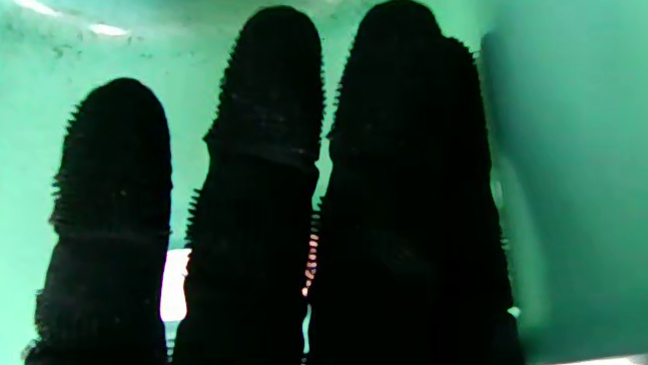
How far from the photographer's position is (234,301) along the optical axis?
87 mm

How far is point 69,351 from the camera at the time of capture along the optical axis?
0.09 meters

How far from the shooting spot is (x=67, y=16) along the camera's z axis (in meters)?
0.20

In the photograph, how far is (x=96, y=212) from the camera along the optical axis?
9.4 cm
